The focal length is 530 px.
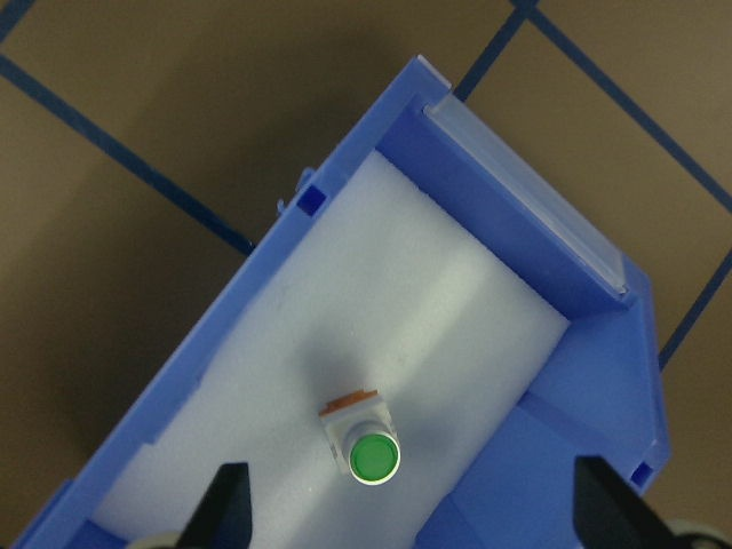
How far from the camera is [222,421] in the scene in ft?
1.08

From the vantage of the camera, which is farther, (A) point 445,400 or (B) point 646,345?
(A) point 445,400

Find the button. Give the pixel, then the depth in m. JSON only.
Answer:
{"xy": [373, 453], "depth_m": 0.302}

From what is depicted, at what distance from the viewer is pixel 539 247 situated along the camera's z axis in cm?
32.2

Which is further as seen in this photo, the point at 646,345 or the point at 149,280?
the point at 149,280

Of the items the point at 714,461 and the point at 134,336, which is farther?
the point at 714,461

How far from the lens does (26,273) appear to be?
319 mm

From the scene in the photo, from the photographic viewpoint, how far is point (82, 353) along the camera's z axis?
12.86 inches

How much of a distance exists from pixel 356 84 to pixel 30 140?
20.1 cm

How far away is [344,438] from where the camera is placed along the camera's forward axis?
0.32m

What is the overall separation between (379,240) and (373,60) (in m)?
0.12

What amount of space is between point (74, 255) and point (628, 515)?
32.2 centimetres

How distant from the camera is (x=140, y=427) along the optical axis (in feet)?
0.73

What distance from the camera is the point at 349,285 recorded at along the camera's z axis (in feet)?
1.12

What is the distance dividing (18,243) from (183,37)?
0.524 ft

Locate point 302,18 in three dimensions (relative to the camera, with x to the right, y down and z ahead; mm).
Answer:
(-43, -162, 337)

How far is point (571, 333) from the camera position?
36.1 centimetres

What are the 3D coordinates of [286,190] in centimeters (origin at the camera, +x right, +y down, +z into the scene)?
(-5.4, -5.4, 34.1)

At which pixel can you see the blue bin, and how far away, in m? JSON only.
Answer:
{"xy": [503, 228], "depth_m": 0.326}
